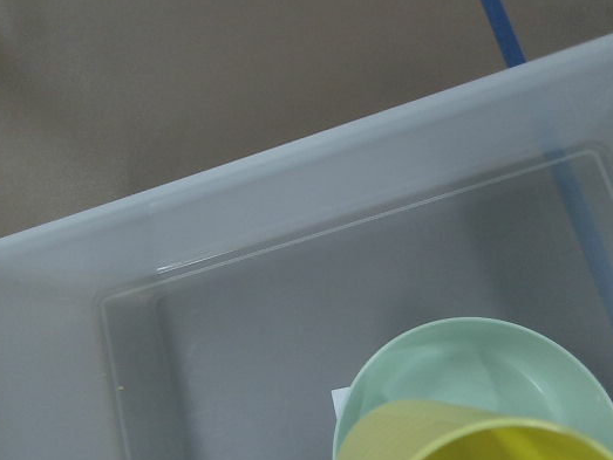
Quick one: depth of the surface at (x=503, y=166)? 0.285 m
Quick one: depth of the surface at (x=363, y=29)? 0.319 m
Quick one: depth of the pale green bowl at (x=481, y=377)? 0.268 m
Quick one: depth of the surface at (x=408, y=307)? 0.285 m
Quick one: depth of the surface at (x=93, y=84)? 0.351 m
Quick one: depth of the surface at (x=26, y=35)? 0.369 m
